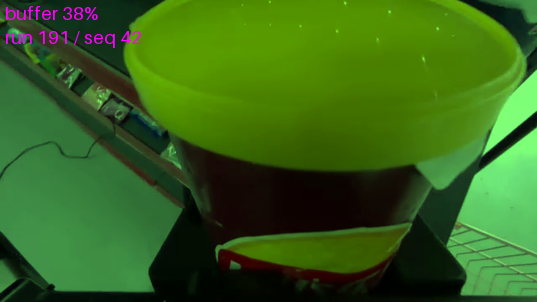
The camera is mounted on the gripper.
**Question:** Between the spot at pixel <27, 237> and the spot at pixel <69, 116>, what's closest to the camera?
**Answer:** The spot at pixel <27, 237>

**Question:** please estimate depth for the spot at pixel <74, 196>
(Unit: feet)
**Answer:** 4.3 feet

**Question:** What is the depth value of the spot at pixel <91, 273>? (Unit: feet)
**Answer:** 3.8 feet

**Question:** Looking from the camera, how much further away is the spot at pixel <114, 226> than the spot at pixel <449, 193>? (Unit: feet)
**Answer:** 3.1 feet

